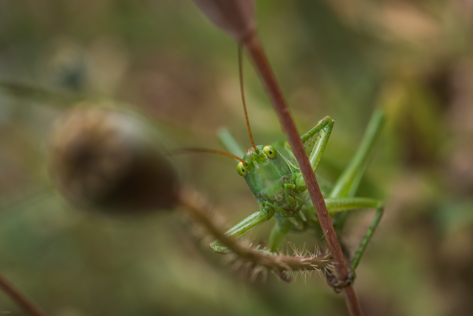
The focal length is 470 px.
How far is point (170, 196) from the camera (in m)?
0.064
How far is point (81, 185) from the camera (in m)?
0.058
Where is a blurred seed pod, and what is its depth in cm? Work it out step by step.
Pixel: (110, 163)
Opposite edges: (51, 132), (177, 198)
Size in pixels = √((177 − 51)² + (198 − 132)²) = 142 px
Real size ≈ 1.8 cm
Depth = focal length × real size / size in pixels = 470 × 1.8 / 142 = 6.0 cm
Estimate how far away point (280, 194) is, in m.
0.073
